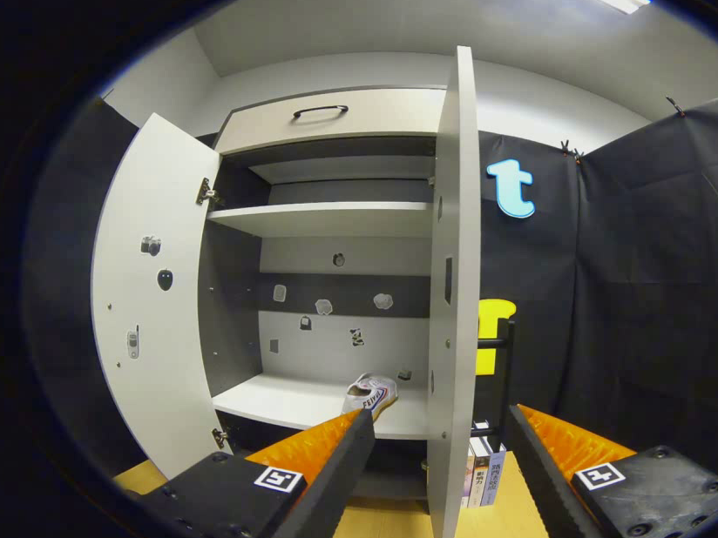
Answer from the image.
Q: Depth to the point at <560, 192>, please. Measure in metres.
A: 0.970 m
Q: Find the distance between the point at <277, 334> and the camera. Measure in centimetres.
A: 76.5 cm
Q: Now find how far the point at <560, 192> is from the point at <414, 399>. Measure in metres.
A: 1.145 m
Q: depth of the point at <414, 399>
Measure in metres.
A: 0.553 m
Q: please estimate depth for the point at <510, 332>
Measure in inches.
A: 7.3 in
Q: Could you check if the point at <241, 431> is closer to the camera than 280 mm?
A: No
